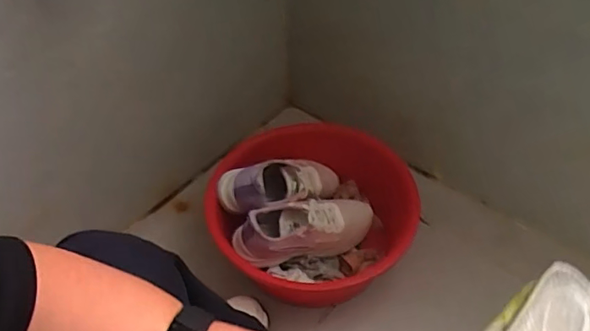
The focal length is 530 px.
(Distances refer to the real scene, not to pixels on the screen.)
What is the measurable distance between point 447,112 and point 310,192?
31.8 cm

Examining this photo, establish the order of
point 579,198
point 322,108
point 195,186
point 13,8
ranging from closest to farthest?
point 13,8 < point 579,198 < point 195,186 < point 322,108

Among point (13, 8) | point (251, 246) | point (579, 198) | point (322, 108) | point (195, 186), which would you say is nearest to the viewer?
point (13, 8)

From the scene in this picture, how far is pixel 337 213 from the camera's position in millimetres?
861

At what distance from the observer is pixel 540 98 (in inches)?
35.07

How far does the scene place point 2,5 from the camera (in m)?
0.616

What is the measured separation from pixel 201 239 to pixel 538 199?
63.4 cm

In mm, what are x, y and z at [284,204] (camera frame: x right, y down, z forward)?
(-17, 63, 841)

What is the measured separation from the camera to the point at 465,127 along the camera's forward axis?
995mm

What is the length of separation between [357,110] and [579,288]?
0.759 meters

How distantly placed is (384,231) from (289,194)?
0.205 m

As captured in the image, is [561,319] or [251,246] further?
[251,246]

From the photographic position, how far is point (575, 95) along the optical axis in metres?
0.860

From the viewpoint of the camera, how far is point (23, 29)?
2.110 ft

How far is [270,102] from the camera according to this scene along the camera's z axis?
119.1cm

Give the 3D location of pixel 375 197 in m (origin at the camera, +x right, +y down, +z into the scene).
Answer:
(0.145, 0.057, 0.947)

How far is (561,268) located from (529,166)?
23.79 inches

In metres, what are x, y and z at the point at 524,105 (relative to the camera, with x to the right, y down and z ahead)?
(0.399, -0.104, 0.914)

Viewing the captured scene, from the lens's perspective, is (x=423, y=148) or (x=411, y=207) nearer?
(x=411, y=207)

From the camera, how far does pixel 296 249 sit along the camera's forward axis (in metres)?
0.833

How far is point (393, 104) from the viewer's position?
1.074 m

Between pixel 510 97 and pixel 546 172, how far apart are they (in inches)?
6.11

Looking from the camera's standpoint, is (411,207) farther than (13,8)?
Yes
